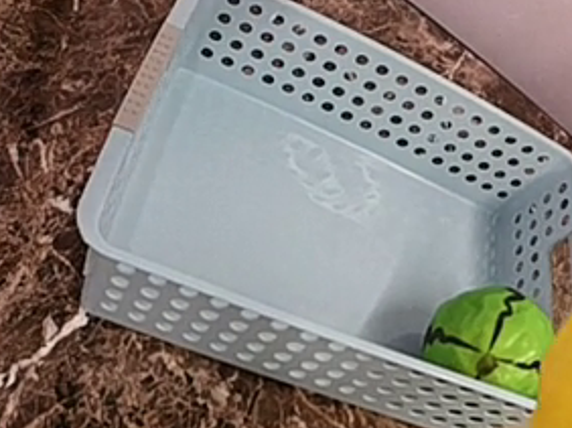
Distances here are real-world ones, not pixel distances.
### Pixel (400, 382) to pixel (510, 220), how far?
They're about 20.8 cm apart.

### Pixel (195, 333) to pixel (287, 230), how far?
They're about 11.2 cm apart.

### Pixel (86, 406) to pixel (254, 7), how far?
They're about 25.2 cm apart.

